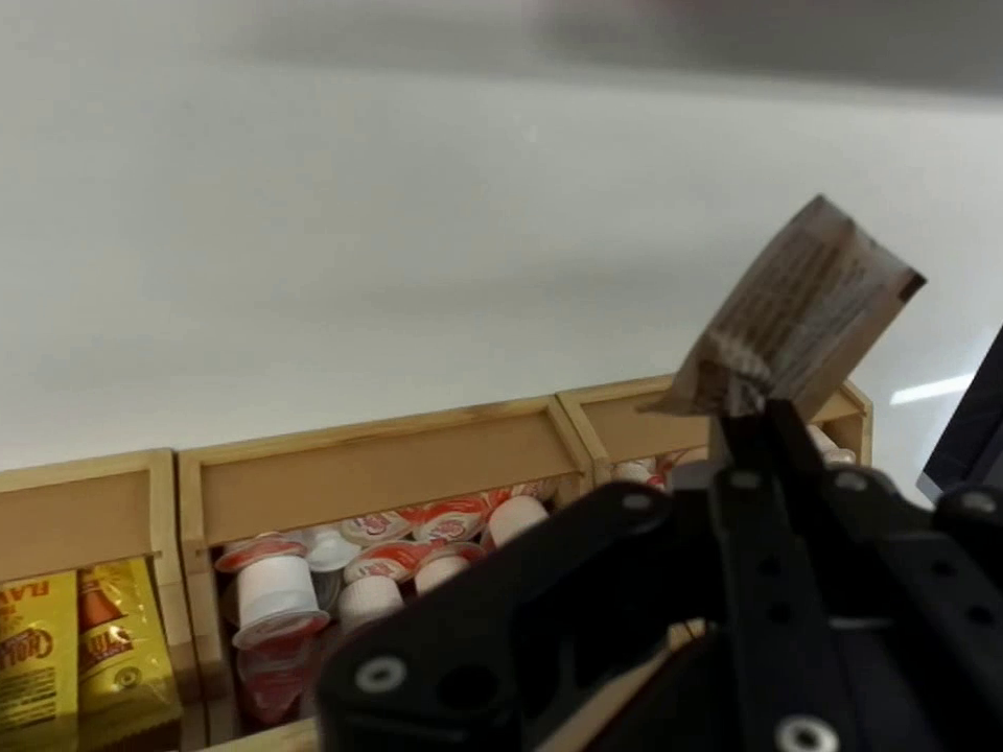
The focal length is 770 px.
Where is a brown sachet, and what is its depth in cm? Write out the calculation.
Location: (798, 308)
Opposite edges: (720, 415), (869, 235)
Size in the image = √((869 - 720)² + (415 - 235)²) = 234 px
Physical size ≈ 4.7 cm
Distance = focal length · physical size / size in the image = 770 · 4.7 / 234 = 15.5 cm
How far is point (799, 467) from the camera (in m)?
0.140
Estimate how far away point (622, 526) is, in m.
0.115
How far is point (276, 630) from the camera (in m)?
0.302
